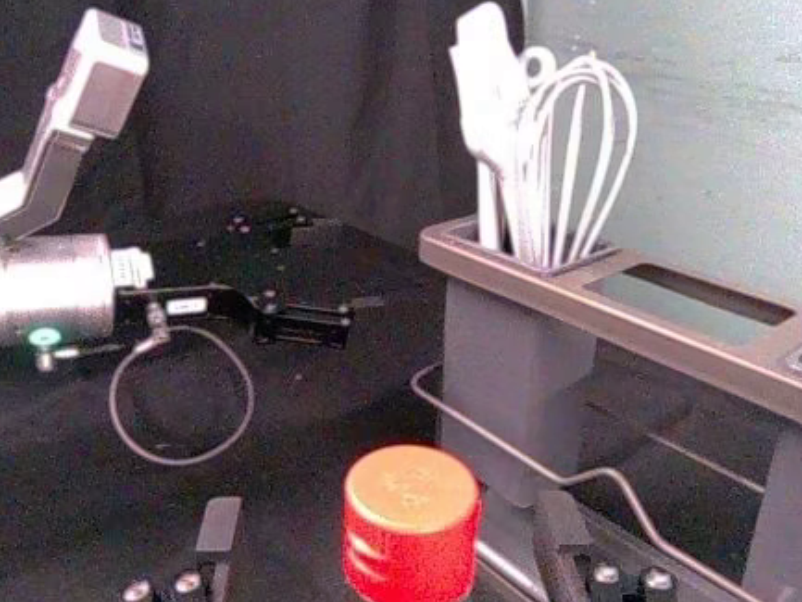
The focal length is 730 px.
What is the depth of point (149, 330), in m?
0.438
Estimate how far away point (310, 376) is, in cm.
53.1
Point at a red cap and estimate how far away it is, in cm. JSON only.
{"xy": [412, 499], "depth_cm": 15.5}
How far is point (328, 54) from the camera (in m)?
0.877
